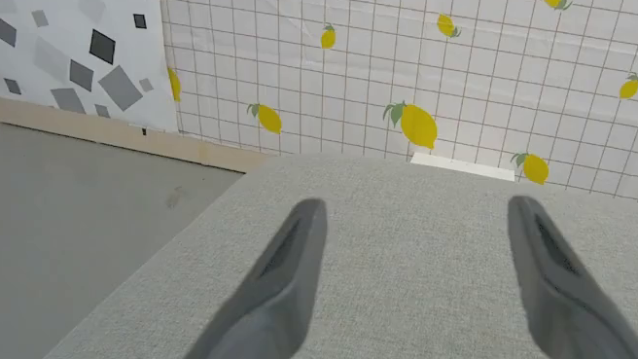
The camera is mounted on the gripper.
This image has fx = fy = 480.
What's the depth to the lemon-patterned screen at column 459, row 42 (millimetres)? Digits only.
906
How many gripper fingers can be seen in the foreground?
Two
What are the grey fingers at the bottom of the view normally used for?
Gripping and picking up objects
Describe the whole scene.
Two blurry grey gripper fingers reach over an empty, speckled grey surface, with a smoother grey area to the left. Behind it stands a white backdrop with a dark grid and yellow lemons, next to a white panel with grey and black squares. A small flat white piece lies at the far edge of the surface.
